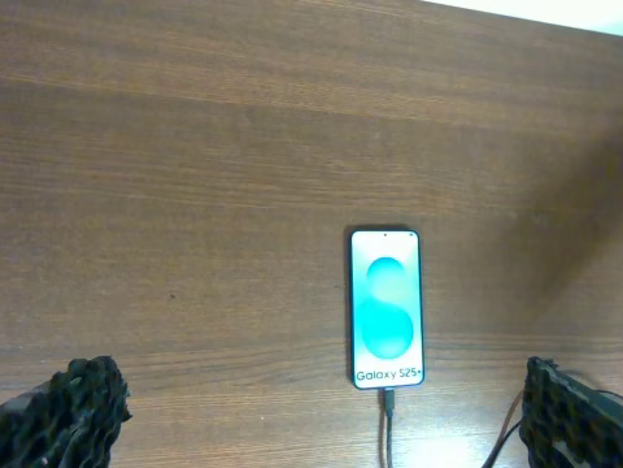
fingertip-to-phone at pixel <387, 294> lateral offset: right: 0.057 m
axial distance tip to the phone at pixel <387, 294>: 0.288 m
